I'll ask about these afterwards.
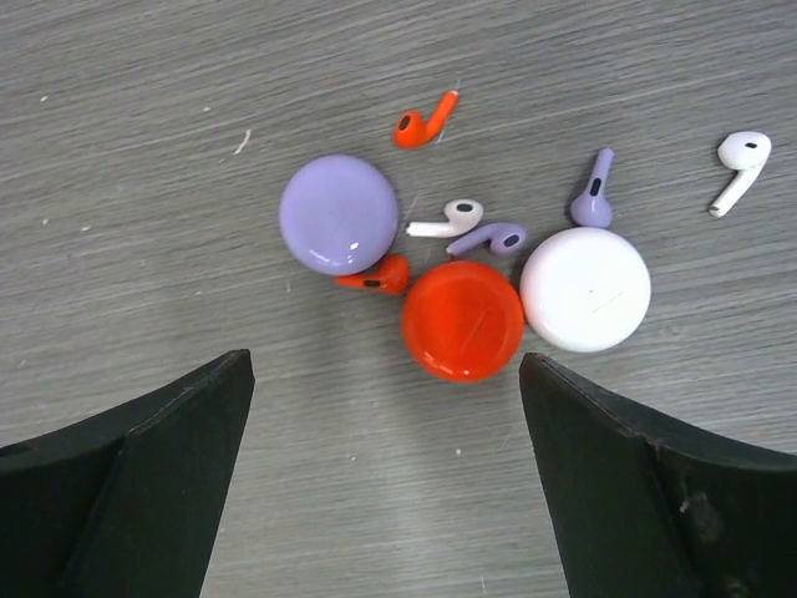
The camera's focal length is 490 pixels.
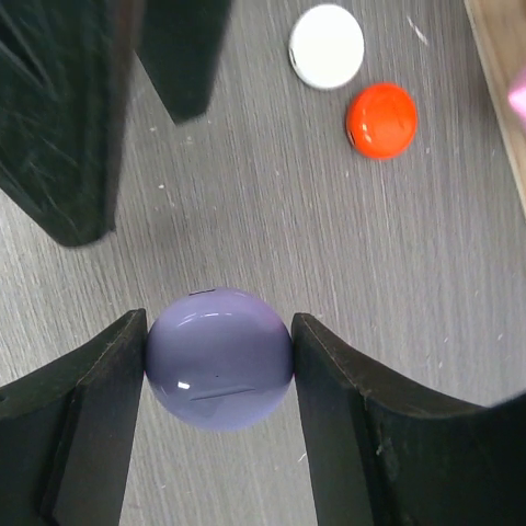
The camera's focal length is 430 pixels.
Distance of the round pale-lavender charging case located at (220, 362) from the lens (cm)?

12.8

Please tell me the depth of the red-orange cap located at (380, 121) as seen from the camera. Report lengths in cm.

28.1

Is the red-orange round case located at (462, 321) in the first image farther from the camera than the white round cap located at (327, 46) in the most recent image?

No.

